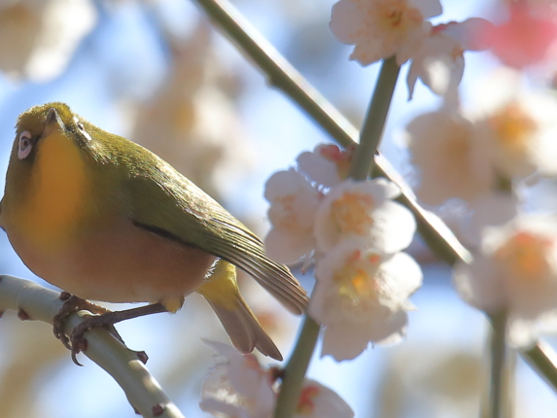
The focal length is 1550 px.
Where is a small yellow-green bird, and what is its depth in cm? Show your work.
Pixel: (129, 228)
Opposite edges: (10, 159), (302, 312)
Size in the image = sqrt((302 - 10)**2 + (312 - 159)**2) = 330 px
True size ~ 8.5 cm
Distance from the camera = focal length * true size / size in the image = 1550 * 8.5 / 330 = 39.9 cm
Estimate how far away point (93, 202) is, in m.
0.395
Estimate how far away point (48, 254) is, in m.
0.393
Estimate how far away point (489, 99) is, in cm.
27.0
